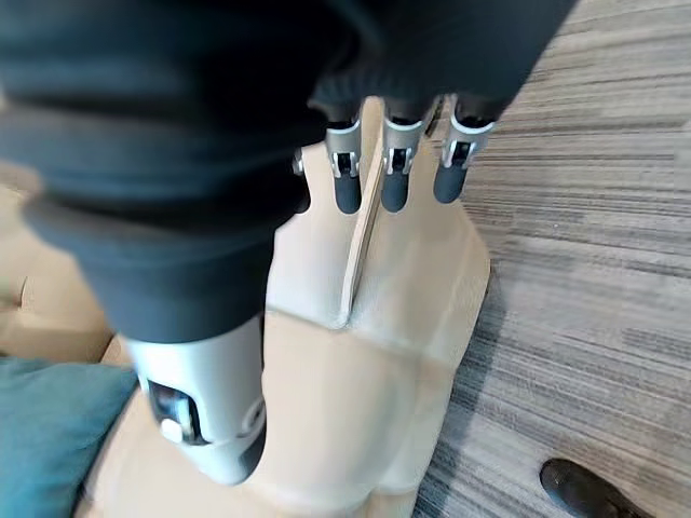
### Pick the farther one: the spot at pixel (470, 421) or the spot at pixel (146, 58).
the spot at pixel (470, 421)

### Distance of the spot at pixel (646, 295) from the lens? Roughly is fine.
Maybe 53 centimetres.

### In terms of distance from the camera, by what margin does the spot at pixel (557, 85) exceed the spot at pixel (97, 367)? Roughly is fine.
I'd say 15 centimetres.

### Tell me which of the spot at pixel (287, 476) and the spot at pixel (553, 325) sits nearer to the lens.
Should be the spot at pixel (287, 476).

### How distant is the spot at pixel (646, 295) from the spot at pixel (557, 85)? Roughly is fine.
Looks like 46 centimetres.

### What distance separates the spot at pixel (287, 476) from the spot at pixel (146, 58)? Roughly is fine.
38 centimetres

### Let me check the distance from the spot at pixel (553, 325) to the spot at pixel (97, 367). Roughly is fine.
approx 76 centimetres

